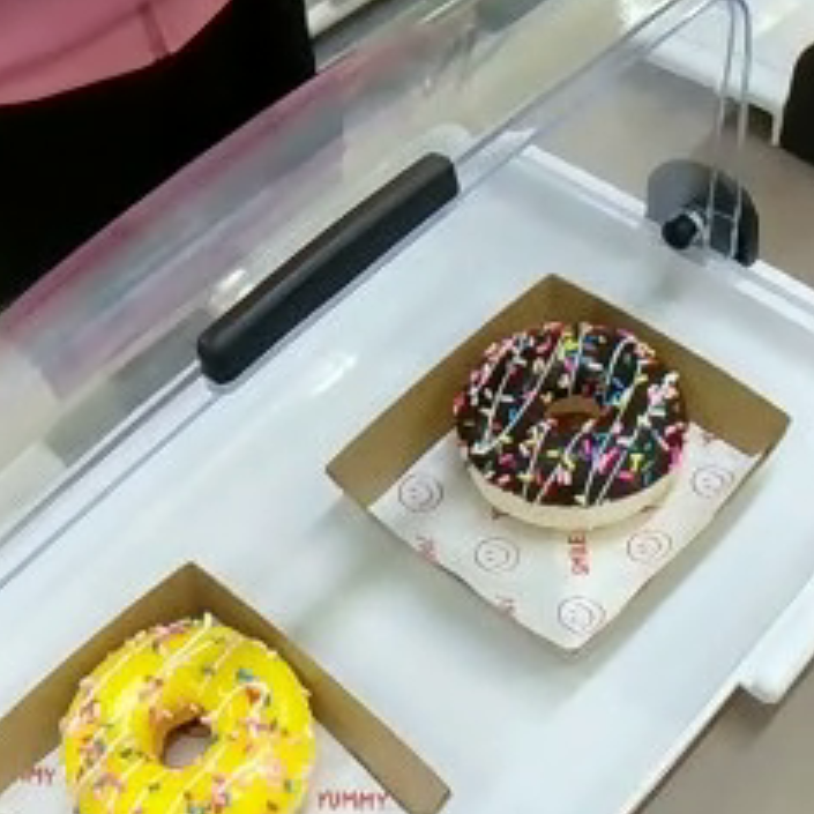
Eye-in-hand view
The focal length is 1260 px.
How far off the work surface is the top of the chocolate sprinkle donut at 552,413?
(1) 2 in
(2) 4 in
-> (1) 2 in
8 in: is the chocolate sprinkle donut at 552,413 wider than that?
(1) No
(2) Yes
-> (1) No
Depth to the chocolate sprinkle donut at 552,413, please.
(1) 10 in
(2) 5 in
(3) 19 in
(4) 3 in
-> (3) 19 in
